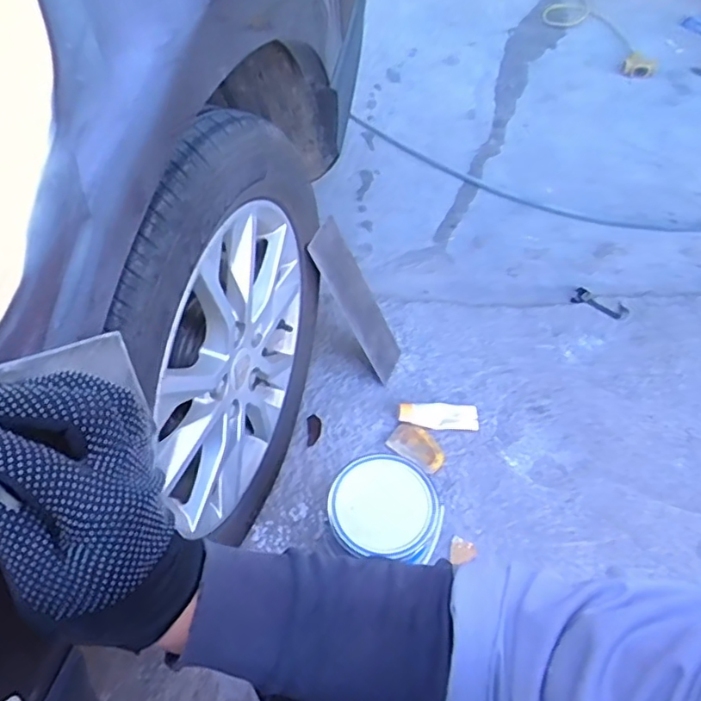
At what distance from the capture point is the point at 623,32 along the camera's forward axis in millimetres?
1762

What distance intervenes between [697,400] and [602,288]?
29.0 centimetres

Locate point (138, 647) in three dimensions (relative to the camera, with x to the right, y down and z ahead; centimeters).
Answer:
(-11.4, 16.0, 32.3)

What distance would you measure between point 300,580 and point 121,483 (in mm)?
118

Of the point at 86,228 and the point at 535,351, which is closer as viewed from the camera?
the point at 86,228

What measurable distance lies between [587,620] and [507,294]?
0.989m

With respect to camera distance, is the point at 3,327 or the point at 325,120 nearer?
the point at 3,327

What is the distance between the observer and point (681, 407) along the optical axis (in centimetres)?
107.2

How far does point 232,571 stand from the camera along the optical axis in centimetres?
34.8

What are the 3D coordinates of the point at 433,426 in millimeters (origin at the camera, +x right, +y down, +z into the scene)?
(147, 135, 1058)

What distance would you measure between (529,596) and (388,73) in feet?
5.424

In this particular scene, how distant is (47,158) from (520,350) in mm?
985

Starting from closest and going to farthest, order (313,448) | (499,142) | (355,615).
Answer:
(355,615)
(313,448)
(499,142)

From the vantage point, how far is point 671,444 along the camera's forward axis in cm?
103.0

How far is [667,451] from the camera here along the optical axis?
1024 millimetres

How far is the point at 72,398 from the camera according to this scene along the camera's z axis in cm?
32.6

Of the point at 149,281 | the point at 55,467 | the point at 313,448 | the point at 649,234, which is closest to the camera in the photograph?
the point at 55,467

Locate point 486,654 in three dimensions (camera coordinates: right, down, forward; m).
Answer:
(0.077, 0.173, 0.340)

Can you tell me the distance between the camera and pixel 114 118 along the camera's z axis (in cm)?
35.8

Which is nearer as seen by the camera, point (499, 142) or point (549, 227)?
point (549, 227)

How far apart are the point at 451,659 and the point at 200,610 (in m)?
0.147

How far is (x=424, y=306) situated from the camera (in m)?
1.238

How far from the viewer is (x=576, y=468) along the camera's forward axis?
1.017 metres
